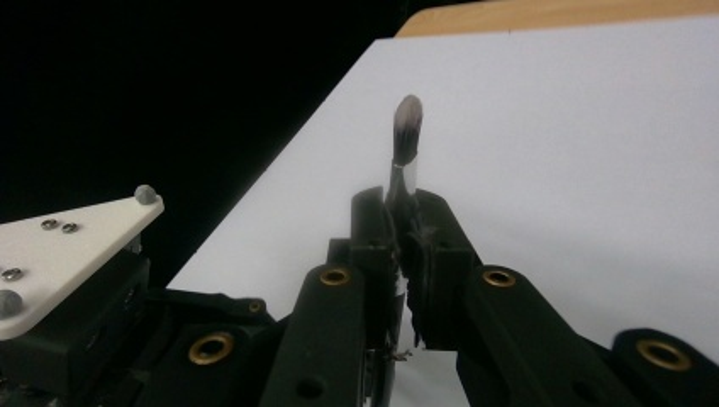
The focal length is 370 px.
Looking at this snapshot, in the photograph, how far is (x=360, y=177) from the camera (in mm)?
364

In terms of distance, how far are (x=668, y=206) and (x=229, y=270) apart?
0.359m

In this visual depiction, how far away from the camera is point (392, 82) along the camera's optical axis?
438mm

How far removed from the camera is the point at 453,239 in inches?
3.10

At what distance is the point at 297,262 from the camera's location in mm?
337

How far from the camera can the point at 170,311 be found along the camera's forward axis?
0.159m

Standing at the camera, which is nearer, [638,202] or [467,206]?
[638,202]

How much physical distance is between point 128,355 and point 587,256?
0.241 meters

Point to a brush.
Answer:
(404, 139)

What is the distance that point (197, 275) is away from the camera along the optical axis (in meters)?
0.395

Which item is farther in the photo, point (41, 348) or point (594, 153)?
point (594, 153)

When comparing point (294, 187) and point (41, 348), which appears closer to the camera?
point (41, 348)

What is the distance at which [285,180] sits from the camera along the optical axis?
422 millimetres

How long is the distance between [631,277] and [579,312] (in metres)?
0.035

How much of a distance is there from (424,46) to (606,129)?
251 mm

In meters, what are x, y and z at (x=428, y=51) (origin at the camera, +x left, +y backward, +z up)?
(-0.083, -0.442, 0.182)

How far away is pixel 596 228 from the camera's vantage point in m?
0.230

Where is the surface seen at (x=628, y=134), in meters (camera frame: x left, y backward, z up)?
(-0.189, -0.257, 0.048)
